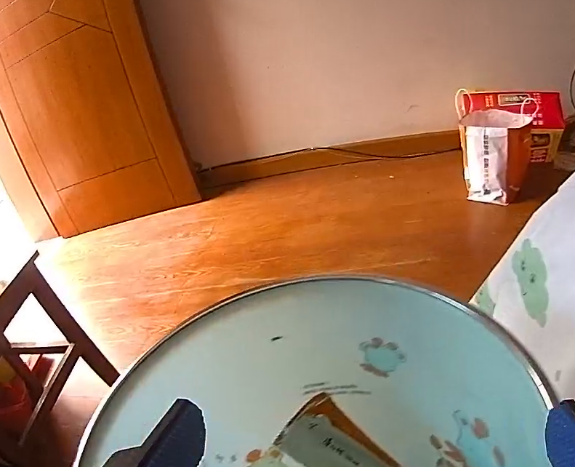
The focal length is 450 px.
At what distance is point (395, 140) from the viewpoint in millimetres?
1629

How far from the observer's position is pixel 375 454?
262 millimetres

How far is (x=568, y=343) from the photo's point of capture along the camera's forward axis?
20.0 centimetres

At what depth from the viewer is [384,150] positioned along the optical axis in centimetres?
165.9

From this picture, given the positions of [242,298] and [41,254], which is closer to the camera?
[242,298]

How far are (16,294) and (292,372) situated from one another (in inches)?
29.03

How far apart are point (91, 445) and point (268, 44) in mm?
1542

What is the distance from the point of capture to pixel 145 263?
1.540 meters

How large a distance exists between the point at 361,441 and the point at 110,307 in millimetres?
1309

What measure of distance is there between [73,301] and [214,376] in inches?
58.00

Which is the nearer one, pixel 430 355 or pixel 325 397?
pixel 430 355

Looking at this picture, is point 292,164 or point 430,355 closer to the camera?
point 430,355

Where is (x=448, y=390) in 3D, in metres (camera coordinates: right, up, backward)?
(0.088, -0.087, -0.228)

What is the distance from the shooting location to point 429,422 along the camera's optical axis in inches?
10.04

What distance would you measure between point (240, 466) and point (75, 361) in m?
0.762

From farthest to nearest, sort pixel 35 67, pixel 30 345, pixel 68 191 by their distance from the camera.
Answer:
pixel 68 191 → pixel 35 67 → pixel 30 345

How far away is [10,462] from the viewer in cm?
64.9

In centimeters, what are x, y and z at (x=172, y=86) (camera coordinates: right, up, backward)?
(-46.0, 56.7, -164.7)

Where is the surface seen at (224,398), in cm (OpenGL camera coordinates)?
(-4.1, -9.8, -25.8)

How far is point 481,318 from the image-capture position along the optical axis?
0.605 feet

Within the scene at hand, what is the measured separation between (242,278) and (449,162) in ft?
2.757

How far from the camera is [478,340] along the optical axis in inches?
7.41

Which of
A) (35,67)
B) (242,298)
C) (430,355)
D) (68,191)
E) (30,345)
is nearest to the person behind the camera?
(430,355)
